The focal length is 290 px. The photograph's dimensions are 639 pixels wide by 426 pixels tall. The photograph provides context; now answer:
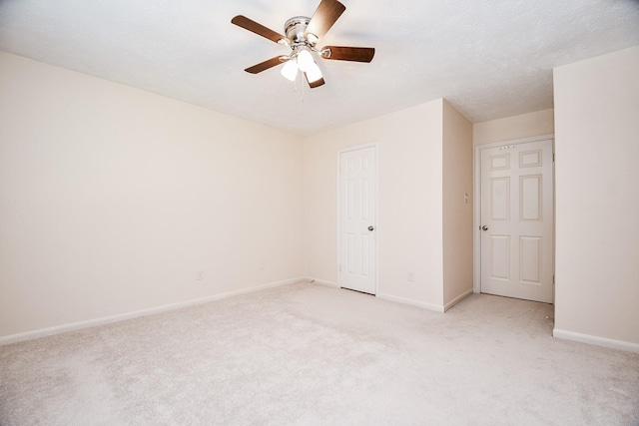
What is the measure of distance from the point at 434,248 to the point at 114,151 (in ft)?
12.5

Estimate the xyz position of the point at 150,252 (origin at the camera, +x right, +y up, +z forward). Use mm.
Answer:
(-1965, -464, 3352)

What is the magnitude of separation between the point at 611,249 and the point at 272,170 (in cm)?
405

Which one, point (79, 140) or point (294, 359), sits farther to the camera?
point (79, 140)

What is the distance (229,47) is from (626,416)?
3.66m

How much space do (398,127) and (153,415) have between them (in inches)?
149

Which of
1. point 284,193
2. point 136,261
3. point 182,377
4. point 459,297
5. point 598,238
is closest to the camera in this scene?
point 182,377

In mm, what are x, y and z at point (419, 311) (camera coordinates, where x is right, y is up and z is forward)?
(1198, -1180, 3447)

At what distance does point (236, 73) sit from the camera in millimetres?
2859

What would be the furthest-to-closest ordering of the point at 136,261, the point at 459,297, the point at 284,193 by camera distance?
the point at 284,193 → the point at 459,297 → the point at 136,261

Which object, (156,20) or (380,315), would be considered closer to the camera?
(156,20)

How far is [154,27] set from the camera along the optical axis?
7.10ft

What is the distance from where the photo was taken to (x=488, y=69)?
2756 millimetres

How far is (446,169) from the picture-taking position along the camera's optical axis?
3.58 metres

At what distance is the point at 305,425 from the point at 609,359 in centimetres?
247

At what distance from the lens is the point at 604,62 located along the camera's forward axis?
2520mm

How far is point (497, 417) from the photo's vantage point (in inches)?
64.7

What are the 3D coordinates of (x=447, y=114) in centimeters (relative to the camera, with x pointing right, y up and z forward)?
(159, 123, 359)

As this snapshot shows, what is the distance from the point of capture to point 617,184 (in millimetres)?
2443

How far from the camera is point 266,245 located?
14.9 ft

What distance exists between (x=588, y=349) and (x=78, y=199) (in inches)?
193

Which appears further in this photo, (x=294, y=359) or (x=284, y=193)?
(x=284, y=193)

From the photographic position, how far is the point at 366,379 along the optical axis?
202 centimetres
